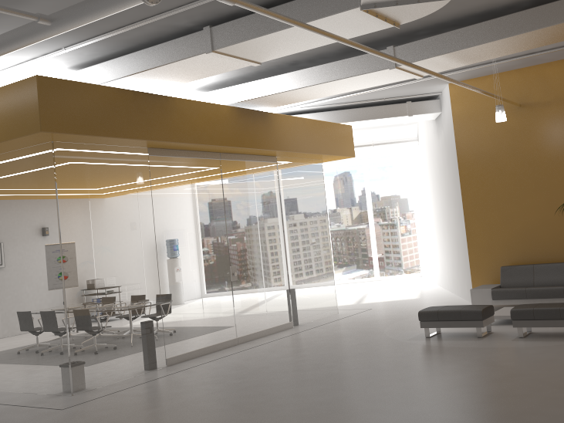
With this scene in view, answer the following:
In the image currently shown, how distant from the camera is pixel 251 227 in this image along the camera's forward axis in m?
12.3

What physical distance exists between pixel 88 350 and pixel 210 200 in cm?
338

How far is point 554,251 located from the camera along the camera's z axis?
1282cm

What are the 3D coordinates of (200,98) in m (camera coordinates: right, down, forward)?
(-1.42, -1.97, 11.87)

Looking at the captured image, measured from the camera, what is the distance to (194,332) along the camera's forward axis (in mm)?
10837

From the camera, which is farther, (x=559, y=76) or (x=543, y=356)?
(x=559, y=76)

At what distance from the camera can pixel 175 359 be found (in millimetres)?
10418

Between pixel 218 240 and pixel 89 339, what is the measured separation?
121 inches

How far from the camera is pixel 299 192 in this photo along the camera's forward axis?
45.1ft

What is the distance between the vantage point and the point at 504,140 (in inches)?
522

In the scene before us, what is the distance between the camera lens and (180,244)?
10.8m

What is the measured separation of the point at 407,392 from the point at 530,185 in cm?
714

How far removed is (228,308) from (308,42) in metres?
5.03

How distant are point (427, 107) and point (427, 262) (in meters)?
6.53

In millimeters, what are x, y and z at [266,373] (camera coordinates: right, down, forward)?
(-199, 2106, 8965)

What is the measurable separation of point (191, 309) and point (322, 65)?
4.31m

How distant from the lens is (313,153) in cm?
1339

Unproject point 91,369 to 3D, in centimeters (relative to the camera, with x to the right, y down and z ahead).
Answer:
(-251, 207, 912)

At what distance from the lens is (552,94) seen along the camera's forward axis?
1274 cm

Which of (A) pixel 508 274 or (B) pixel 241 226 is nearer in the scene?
(B) pixel 241 226

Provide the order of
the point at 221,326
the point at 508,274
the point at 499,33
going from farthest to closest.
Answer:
the point at 508,274 > the point at 221,326 > the point at 499,33

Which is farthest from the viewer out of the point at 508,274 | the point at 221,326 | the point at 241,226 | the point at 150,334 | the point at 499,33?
the point at 508,274
